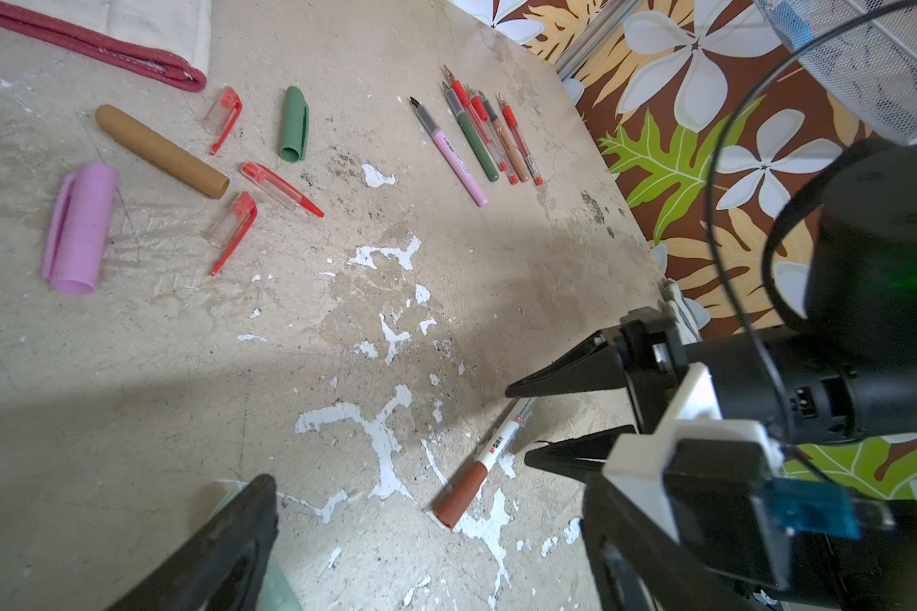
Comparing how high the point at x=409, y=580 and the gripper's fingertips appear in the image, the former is lower.
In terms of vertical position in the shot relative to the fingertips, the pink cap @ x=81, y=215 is further up.
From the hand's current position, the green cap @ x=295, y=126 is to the left.
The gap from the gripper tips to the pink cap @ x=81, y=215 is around 17.8 cm.
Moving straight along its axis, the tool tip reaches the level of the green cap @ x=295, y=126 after 19.5 cm.
